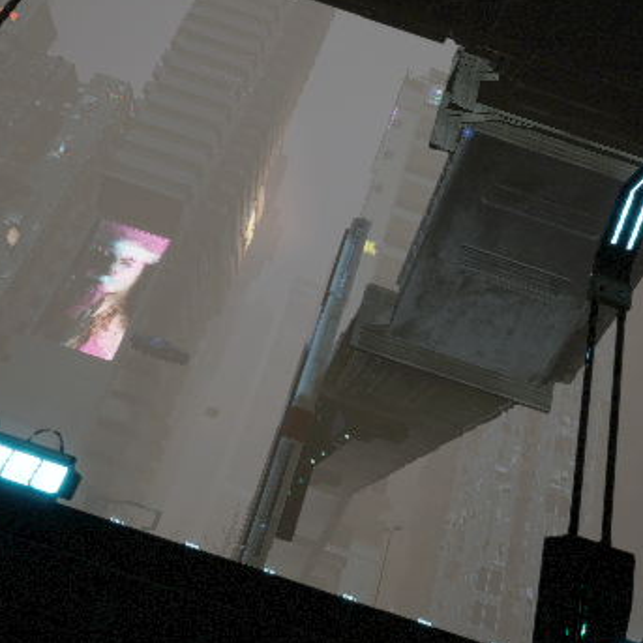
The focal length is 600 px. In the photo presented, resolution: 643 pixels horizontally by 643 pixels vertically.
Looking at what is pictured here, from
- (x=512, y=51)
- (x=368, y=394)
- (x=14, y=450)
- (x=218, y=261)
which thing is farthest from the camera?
(x=218, y=261)

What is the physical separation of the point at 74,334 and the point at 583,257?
75.4 metres

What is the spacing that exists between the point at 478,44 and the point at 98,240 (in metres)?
71.9

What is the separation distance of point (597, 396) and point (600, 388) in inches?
44.7

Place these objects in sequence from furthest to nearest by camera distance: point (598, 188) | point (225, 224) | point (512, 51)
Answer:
1. point (225, 224)
2. point (598, 188)
3. point (512, 51)

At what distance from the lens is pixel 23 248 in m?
63.5

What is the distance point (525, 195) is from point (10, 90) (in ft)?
246

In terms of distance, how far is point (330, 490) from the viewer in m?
42.0

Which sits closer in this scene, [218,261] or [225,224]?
[225,224]

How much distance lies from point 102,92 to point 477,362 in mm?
70249

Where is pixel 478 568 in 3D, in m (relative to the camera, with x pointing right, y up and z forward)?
(15.25, -23.64, 59.76)

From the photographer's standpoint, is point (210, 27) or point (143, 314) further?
point (210, 27)

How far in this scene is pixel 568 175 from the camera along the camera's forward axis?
12823mm

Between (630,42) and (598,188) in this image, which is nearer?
(630,42)

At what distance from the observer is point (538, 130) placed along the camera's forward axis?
12778 mm

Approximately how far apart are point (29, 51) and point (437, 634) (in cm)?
8203

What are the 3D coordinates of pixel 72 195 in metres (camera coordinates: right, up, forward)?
(-28.64, 14.64, 68.48)

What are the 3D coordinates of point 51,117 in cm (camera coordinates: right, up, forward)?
(-3186, 2431, 6964)

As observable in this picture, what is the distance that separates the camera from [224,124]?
6818cm

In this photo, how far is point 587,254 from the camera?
13.8 m

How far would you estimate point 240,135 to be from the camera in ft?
244

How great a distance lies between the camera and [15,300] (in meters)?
67.9

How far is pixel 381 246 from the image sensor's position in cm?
7425
